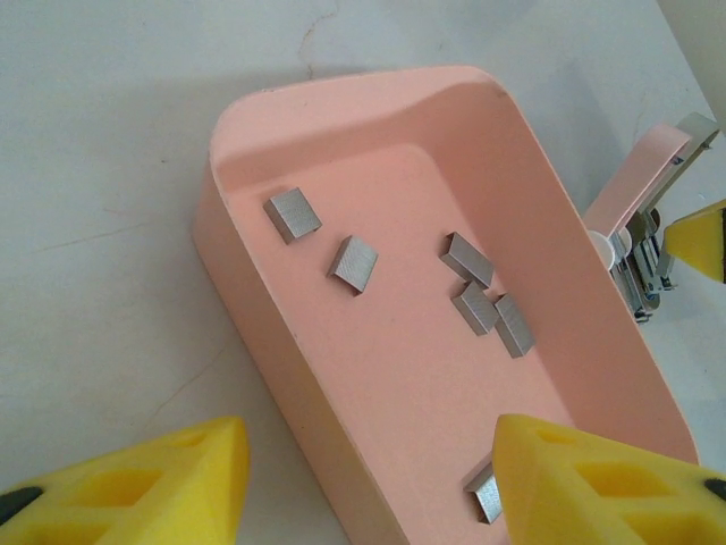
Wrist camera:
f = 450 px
Q1. Estimate the distance from the fingertips to the pink tray at (x=391, y=394). Round it.
A1. 2 inches

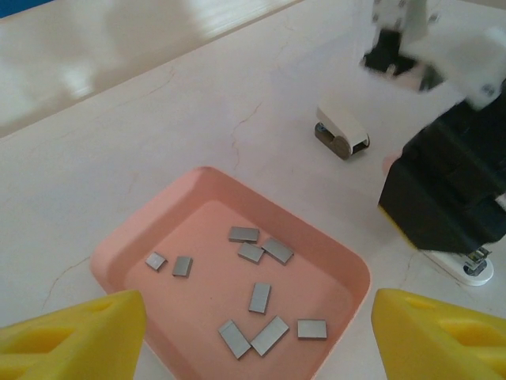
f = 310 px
Q2. Estimate the distance from the fingertips to the pink tray at (x=324, y=283). Round it.
A2. 6 inches

